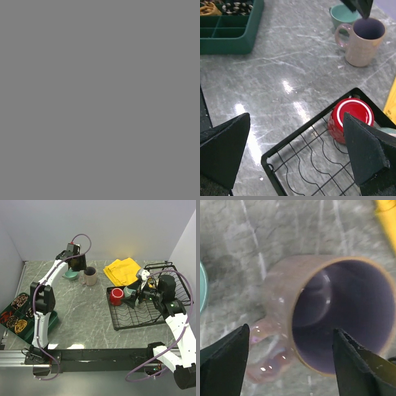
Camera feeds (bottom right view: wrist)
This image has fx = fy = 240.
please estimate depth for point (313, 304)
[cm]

around 28.1 cm

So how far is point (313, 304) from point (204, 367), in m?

around 0.203 m

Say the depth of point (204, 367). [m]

around 0.085 m

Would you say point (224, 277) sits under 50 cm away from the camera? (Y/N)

Y

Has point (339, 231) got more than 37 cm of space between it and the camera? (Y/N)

N

